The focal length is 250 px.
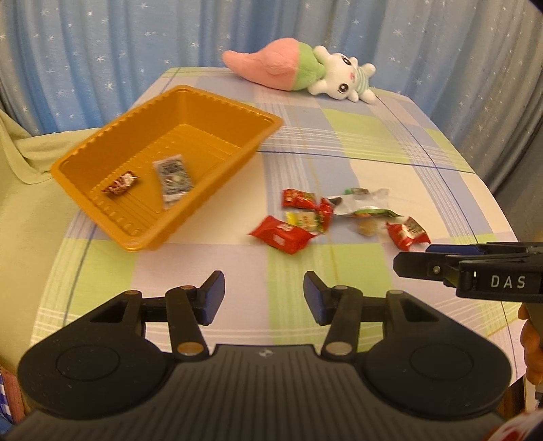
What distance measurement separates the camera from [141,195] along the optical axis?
313mm

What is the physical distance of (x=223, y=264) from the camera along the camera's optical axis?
0.268 metres

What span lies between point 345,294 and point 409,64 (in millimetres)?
914

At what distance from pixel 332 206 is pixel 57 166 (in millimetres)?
371

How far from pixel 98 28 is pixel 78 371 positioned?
3.035 ft

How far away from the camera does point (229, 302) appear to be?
0.792 ft

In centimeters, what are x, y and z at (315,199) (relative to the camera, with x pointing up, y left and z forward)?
(2.2, -7.0, 34.5)

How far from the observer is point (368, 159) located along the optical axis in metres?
0.425

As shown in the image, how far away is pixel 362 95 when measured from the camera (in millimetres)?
582

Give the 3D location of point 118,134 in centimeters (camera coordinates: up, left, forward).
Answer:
(12.1, 22.1, 32.1)

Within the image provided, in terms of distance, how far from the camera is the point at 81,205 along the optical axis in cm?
21.5

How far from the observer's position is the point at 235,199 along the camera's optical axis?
33.0cm

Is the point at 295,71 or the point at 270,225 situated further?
the point at 295,71

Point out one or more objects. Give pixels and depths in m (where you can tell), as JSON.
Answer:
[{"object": "small brown candy", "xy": [120, 183], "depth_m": 0.304}, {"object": "orange tray", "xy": [101, 142], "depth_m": 0.301}, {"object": "pale green cloth", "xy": [27, 203]}, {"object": "grey sachet", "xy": [173, 178], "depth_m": 0.309}, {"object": "blue starry curtain", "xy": [101, 44], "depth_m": 0.555}]

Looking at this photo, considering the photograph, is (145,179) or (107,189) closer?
(107,189)

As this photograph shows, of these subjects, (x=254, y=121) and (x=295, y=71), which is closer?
(x=254, y=121)

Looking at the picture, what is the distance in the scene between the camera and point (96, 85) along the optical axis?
2.214 ft

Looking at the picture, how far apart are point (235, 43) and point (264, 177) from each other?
0.579 m
